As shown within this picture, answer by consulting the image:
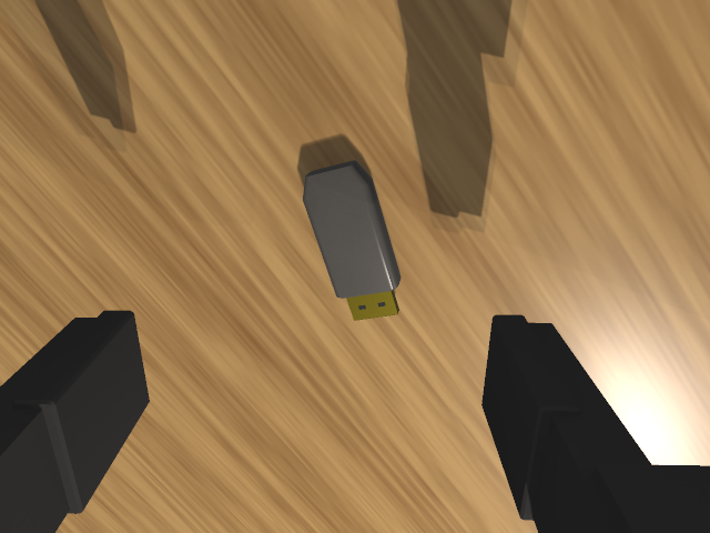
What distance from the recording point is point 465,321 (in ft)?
0.507

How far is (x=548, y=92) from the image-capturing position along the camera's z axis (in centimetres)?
12.2

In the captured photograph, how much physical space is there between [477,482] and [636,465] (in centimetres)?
12.3

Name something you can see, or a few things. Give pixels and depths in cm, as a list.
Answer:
- plug [353,239]: 14.2 cm

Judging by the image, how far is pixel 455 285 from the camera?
0.150 metres

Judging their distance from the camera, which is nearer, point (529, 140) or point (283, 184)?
point (529, 140)

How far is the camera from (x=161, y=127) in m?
0.150

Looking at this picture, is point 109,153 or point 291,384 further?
point 291,384

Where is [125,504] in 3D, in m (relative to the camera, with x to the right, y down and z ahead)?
(-0.106, 0.111, 0.239)

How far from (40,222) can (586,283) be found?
176 millimetres

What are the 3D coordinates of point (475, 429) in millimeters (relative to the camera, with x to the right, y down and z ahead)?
(40, 54, 172)

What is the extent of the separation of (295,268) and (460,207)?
2.14 inches

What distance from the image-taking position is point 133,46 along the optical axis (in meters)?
0.141

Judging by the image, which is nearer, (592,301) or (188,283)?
(592,301)

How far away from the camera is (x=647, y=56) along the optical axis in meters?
0.114

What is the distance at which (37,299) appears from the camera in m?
0.193

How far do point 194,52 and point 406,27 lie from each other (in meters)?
0.057

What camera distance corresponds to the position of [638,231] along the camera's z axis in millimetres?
131
